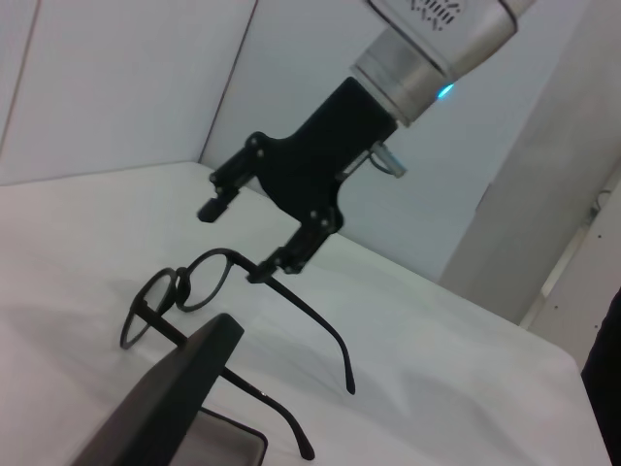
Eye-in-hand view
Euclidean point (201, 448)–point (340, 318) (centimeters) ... 27.2
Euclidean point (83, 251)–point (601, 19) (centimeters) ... 157.6
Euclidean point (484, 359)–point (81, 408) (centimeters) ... 45.1
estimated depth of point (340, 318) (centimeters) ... 59.1
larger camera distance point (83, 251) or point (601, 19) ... point (601, 19)
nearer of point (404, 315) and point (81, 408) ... point (81, 408)
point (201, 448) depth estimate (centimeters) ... 33.9
